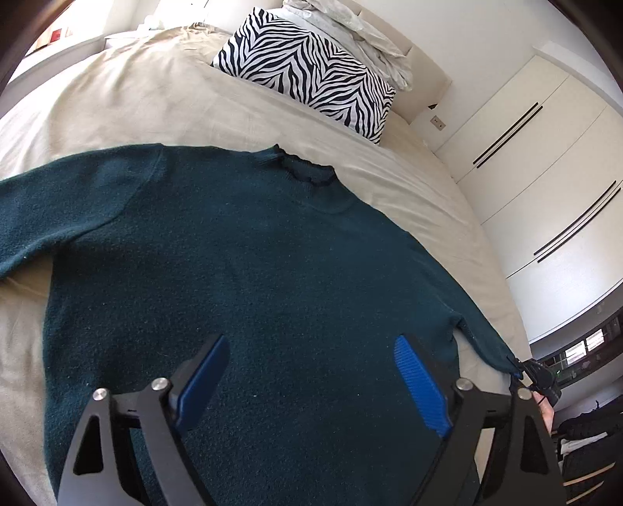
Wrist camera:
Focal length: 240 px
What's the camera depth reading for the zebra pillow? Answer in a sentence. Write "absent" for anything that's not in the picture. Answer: I'd say 54.4 cm.
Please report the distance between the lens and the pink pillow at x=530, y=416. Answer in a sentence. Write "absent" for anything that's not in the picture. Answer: absent
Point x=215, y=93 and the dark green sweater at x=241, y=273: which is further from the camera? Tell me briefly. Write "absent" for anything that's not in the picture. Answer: point x=215, y=93
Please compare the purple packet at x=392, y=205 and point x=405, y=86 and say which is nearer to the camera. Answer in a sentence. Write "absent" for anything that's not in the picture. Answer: absent
